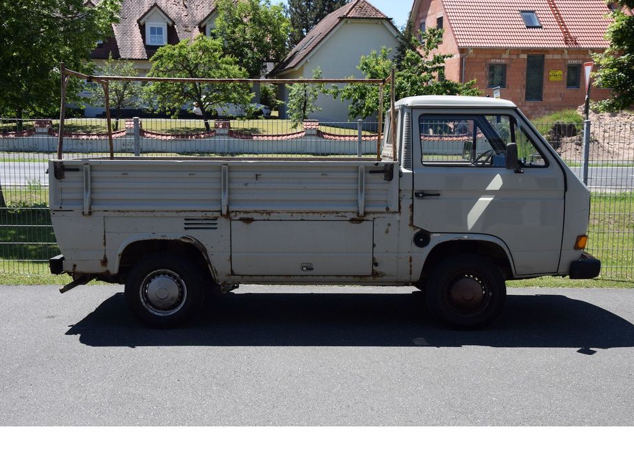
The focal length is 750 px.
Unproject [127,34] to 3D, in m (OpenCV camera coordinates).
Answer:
(-11.91, -12.76, 47.30)

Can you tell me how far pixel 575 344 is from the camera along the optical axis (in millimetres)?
6994

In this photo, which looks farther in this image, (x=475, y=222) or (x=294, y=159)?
(x=294, y=159)

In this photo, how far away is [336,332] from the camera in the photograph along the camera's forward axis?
7.35 meters

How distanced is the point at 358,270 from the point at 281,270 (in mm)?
746

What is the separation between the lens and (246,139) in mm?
9587

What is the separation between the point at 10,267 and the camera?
34.1 feet

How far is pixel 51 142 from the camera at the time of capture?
1005 centimetres

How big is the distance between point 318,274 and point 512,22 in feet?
115

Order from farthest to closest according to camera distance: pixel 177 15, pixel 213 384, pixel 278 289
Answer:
1. pixel 177 15
2. pixel 278 289
3. pixel 213 384

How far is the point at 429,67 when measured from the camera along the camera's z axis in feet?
72.5

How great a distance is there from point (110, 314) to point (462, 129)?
411cm

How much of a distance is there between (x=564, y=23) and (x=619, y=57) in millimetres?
26888

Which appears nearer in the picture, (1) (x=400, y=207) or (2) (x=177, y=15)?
(1) (x=400, y=207)

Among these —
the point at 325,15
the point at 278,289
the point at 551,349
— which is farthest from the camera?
the point at 325,15

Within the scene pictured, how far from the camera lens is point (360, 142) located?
932 cm

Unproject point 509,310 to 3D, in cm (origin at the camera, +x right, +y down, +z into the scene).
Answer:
(213, 81, 837)

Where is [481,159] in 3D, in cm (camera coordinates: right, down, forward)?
(160, -76, 734)

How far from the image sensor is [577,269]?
729 centimetres

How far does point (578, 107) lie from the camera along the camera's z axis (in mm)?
39145

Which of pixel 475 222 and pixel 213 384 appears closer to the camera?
pixel 213 384

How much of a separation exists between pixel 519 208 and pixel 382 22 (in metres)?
36.3

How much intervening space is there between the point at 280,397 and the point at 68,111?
14019mm
